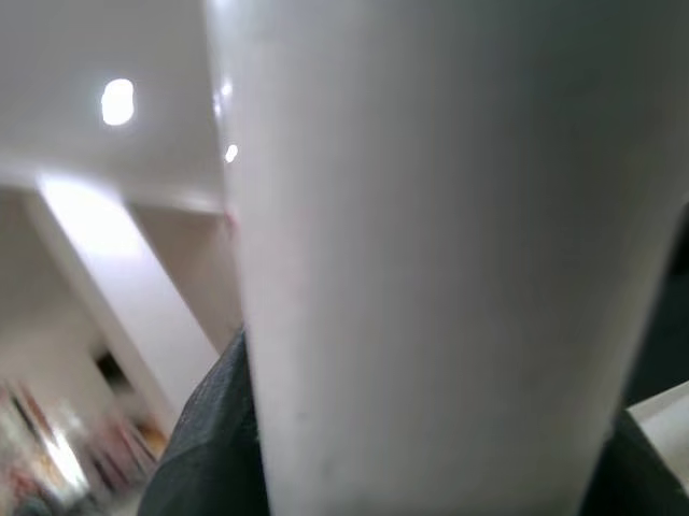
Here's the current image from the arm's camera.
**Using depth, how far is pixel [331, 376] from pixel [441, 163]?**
Estimated: 1.3 in.

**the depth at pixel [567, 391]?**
Its depth is about 2.5 in.

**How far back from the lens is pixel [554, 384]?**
Maybe 2.4 in.

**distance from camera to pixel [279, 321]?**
Roughly 2.4 in.

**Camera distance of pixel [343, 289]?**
Depth: 2.2 in.

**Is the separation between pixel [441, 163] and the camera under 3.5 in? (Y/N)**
Y

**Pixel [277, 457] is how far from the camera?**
Around 2.5 in.

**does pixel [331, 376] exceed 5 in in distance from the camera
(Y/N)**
N

